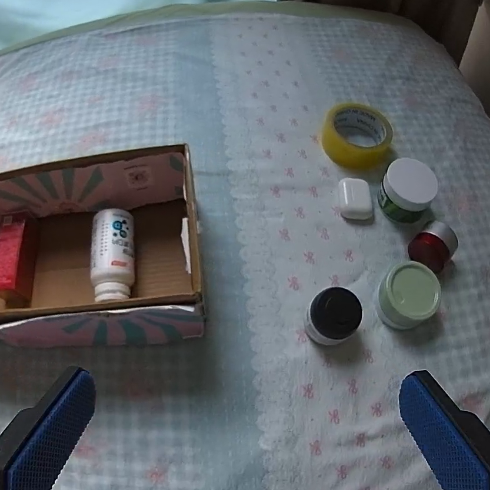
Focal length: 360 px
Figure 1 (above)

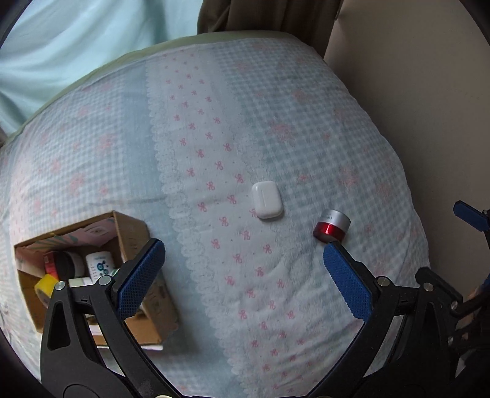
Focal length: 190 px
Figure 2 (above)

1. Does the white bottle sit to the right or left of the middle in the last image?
Left
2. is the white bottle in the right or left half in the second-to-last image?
Left
